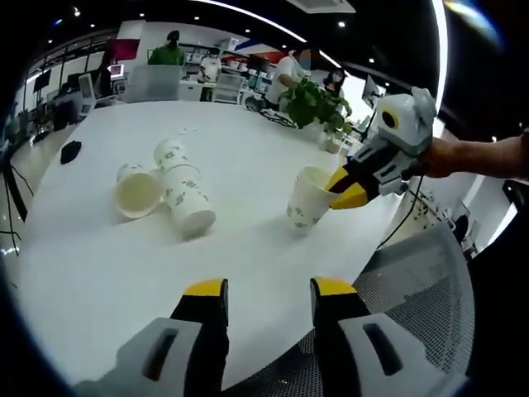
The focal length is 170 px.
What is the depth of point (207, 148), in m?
0.45
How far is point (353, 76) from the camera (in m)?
3.96
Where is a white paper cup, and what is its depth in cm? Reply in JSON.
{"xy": [309, 203], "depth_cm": 24.7}
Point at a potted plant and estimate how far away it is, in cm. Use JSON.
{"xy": [311, 105], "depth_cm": 69.5}
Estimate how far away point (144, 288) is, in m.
0.15
